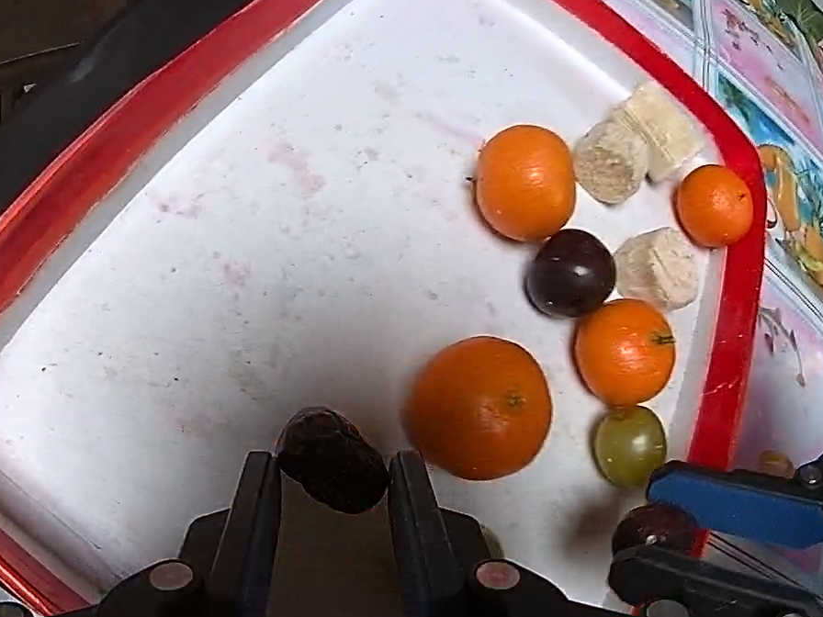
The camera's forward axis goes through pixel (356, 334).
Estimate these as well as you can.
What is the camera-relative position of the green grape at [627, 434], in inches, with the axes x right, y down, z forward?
[3.5, 1.3, 5.9]
